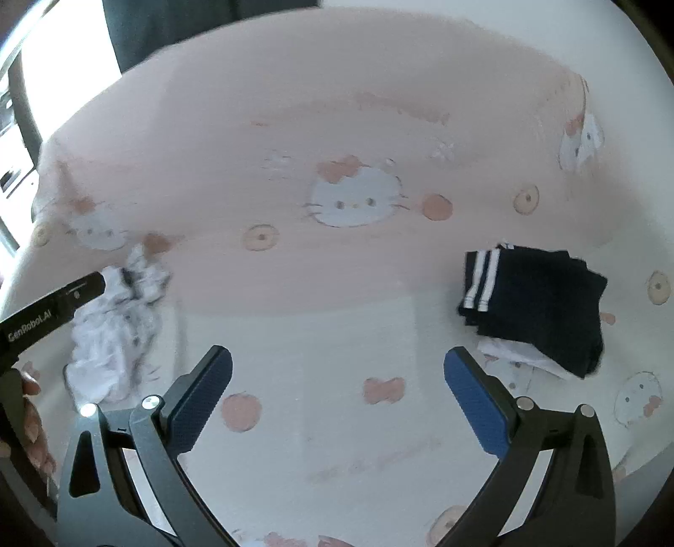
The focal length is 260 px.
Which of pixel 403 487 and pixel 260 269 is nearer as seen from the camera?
pixel 403 487

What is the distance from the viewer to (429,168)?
1.436ft

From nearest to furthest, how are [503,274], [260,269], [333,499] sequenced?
[333,499], [503,274], [260,269]

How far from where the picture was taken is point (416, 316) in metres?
0.373

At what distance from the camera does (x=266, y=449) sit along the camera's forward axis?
268mm

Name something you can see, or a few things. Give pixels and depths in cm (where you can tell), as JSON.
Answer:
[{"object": "dark folded garment", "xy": [543, 303]}, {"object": "crumpled white garment", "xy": [113, 331]}, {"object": "bed", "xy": [337, 105], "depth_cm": 34.6}]

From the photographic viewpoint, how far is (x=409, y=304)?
0.387m

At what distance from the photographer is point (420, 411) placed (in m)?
0.288

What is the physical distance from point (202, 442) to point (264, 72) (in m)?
0.542

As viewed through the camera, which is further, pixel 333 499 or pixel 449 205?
pixel 449 205

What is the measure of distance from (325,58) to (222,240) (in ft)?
1.308

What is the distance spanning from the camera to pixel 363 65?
29.4 centimetres

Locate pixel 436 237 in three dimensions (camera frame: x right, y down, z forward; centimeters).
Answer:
(18.8, -7.9, 46.8)

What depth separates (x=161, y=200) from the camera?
1.413 ft

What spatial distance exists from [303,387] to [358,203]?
1.129 feet

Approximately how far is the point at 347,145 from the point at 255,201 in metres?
0.202

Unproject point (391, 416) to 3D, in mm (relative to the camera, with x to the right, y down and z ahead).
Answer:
(67, 172, 288)

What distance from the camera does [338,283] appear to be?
42.1 centimetres
